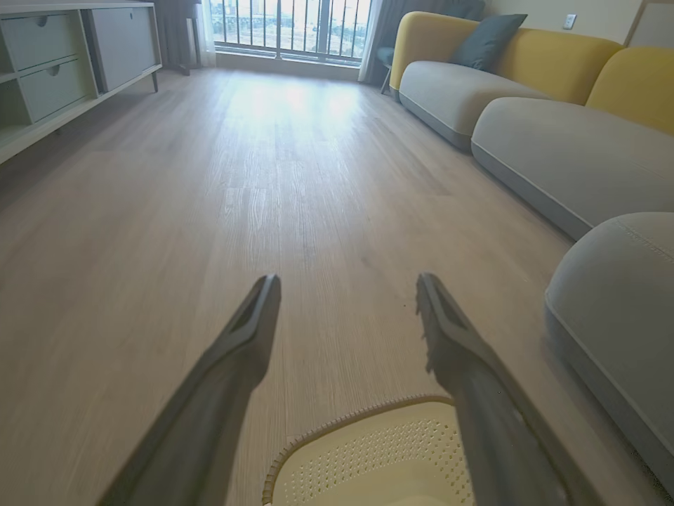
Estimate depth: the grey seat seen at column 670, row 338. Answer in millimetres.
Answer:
470mm
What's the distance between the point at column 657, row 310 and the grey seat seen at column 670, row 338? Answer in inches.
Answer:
1.7in
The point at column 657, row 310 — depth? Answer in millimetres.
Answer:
489mm
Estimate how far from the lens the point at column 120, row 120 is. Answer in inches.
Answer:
69.2in
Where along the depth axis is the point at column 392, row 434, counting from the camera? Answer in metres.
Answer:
0.478m
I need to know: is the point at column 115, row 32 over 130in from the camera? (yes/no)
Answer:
No
